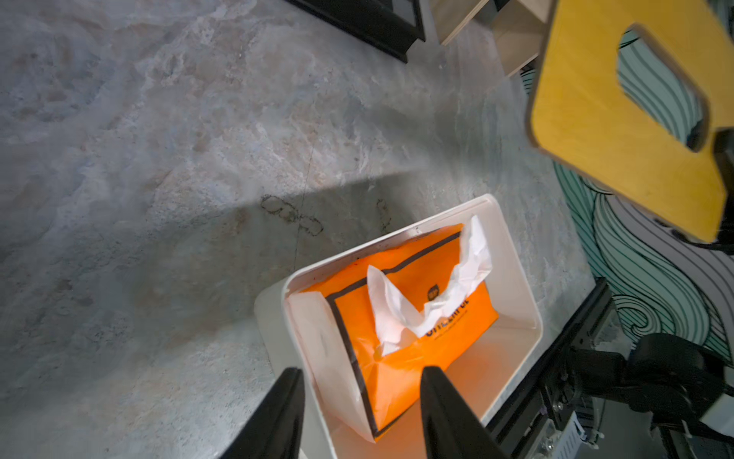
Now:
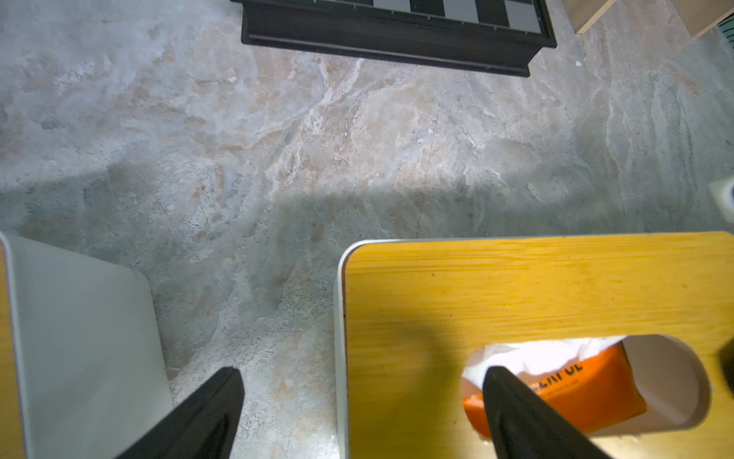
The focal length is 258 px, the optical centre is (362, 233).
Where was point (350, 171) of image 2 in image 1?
[243, 92]
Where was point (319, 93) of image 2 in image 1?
[210, 5]
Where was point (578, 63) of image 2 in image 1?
[440, 67]
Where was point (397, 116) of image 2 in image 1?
[295, 56]
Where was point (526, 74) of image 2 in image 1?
[405, 60]
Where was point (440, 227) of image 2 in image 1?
[329, 164]
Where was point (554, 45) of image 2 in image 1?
[424, 39]
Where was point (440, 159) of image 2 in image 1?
[333, 106]
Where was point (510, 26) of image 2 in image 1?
[394, 11]
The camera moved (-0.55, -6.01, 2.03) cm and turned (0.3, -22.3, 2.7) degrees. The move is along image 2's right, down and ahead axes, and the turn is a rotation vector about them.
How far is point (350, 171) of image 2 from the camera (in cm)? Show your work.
In image 1: (243, 92)
Lens distortion: small, but non-square pixels can throw off triangulation
Depth: about 23.2 cm
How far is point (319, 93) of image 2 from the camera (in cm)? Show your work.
In image 1: (210, 5)
Lens distortion: small, but non-square pixels can throw off triangulation
Depth: about 24.6 cm
